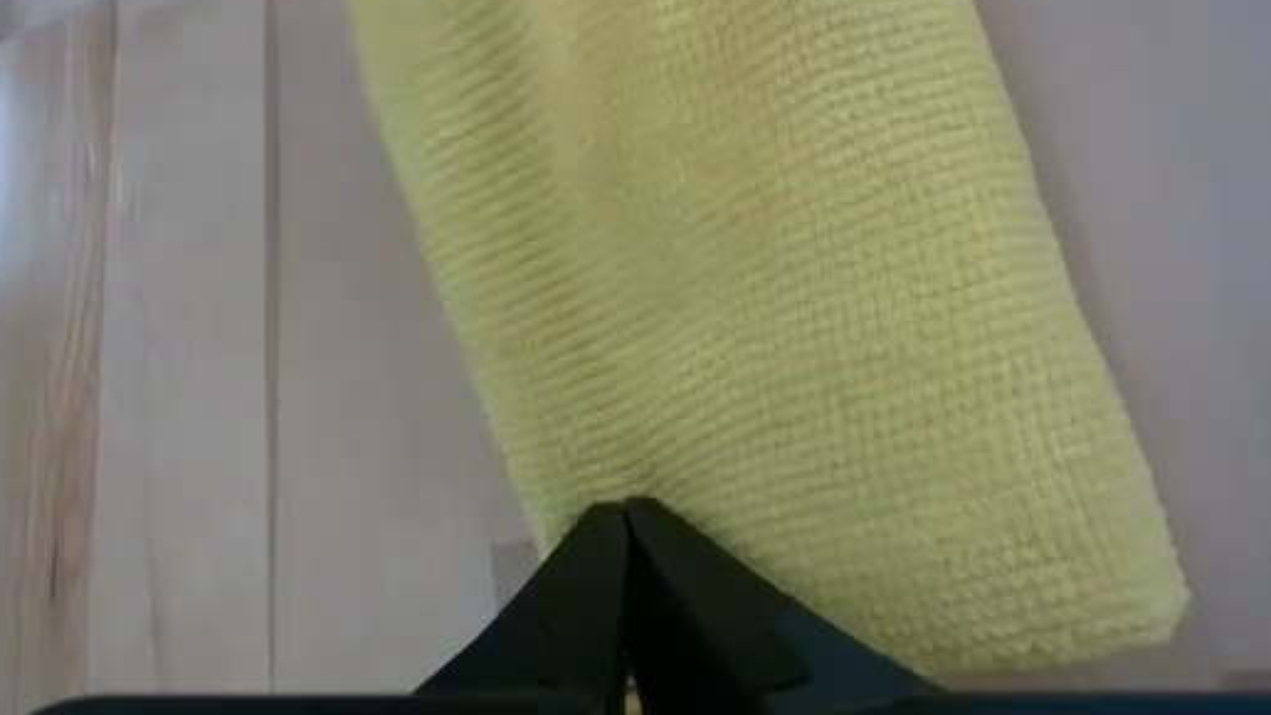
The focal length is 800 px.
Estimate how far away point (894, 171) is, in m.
0.096
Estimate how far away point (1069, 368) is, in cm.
8.8
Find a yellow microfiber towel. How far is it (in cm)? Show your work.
Location: (704, 144)
Edge pixels: (481, 396), (1036, 188)
Size in pixels = √((1036 − 481)² + (396 − 188)²) = 593 px
Actual size ≈ 7.7 cm
Distance from the camera = focal length × actual size / size in pixels = 800 × 7.7 / 593 = 10.4 cm
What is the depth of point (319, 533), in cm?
13.8
